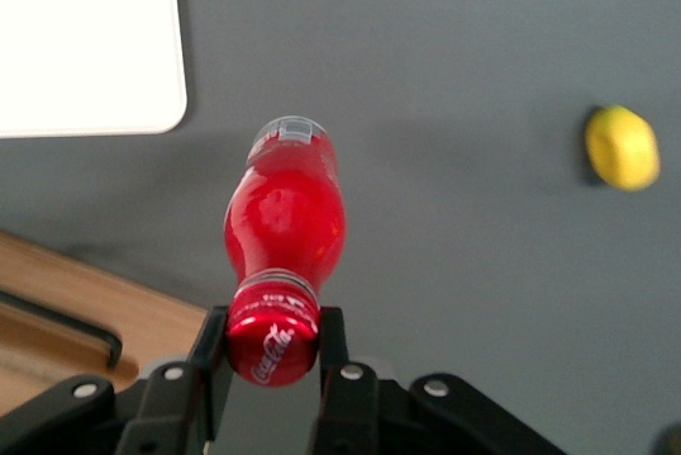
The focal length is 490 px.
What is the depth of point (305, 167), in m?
0.21
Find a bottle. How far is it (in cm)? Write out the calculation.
Position in the image: (284, 224)
Opposite edges: (228, 251), (339, 251)
Size in the image = 339 - 228 = 111 px
Real size ≈ 4.4 cm
Distance from the camera = focal length * real size / size in the image = 490 * 4.4 / 111 = 19.4 cm
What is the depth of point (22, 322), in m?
0.42
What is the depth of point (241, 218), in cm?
18.8
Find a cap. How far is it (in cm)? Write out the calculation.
Position in the image: (272, 326)
Opposite edges: (272, 269), (272, 385)
Size in the image = 385 - 269 = 116 px
Real size ≈ 3.3 cm
Distance from the camera = focal length * real size / size in the image = 490 * 3.3 / 116 = 13.9 cm
